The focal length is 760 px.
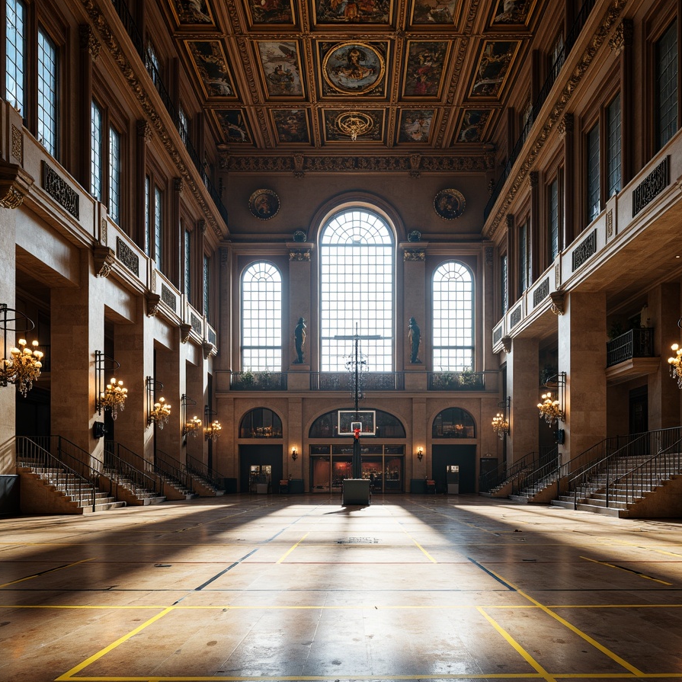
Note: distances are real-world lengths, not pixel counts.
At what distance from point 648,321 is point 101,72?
20.7 metres

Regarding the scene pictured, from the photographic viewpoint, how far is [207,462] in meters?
39.8

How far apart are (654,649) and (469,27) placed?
3033cm

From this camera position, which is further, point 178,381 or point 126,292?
point 178,381

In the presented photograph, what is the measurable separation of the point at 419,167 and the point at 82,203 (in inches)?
975

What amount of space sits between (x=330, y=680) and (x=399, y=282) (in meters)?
38.8

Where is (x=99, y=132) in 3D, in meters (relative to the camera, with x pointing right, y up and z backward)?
(-7.96, 6.88, -25.52)

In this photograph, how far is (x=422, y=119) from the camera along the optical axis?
40.2m

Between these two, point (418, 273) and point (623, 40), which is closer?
point (623, 40)

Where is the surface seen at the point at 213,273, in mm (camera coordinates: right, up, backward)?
(-7068, 3763, -42691)

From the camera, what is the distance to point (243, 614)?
6580 millimetres

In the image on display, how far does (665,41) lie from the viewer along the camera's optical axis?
20854mm

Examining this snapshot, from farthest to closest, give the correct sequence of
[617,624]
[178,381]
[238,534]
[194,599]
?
[178,381] → [238,534] → [194,599] → [617,624]

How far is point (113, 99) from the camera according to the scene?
26.4m

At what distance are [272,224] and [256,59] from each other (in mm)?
10907

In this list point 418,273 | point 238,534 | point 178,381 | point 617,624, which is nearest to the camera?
point 617,624

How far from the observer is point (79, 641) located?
5.59 meters

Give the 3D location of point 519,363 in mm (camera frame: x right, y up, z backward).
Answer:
(8595, -1103, -36589)

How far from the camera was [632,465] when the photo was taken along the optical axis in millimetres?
23080

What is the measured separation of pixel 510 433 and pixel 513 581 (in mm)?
29315

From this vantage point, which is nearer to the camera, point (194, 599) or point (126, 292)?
point (194, 599)

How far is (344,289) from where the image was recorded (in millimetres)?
43674

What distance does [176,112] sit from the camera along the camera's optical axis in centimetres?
3272
